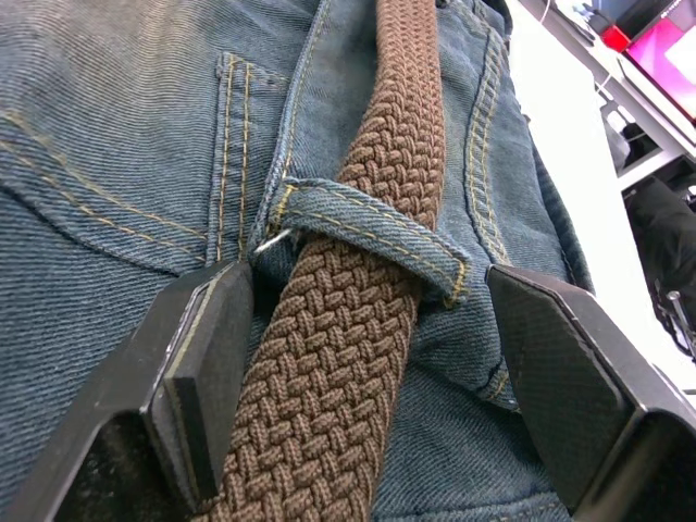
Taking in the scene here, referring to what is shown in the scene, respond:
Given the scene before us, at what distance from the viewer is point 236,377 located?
7.6cm

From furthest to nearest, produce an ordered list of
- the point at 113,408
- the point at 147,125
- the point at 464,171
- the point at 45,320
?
the point at 464,171
the point at 147,125
the point at 45,320
the point at 113,408

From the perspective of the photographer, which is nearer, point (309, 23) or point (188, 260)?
point (188, 260)

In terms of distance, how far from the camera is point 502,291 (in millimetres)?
87

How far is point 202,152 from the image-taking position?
0.112 metres

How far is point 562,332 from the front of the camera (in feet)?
0.221

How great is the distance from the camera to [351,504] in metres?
0.068

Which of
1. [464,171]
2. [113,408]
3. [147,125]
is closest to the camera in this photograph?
[113,408]

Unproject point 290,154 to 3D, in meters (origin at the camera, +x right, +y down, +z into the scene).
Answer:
(-0.014, -0.025, 0.104)

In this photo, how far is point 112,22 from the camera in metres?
0.112

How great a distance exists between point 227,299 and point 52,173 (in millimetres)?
45

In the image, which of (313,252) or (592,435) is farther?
(313,252)

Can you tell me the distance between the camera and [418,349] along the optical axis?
0.317ft

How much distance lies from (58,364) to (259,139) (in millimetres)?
75

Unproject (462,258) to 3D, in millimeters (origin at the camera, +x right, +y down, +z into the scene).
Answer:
(25, 0, 93)

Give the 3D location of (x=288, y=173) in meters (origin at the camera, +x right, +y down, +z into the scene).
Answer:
(-0.014, -0.021, 0.102)

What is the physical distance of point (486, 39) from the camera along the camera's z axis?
204mm

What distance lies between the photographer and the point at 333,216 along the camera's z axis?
0.085 meters

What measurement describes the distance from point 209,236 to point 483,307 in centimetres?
6.5

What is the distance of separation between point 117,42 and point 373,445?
0.116 meters

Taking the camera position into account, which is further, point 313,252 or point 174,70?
point 174,70

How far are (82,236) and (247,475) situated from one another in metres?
0.055

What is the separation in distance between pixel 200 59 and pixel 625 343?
0.132m
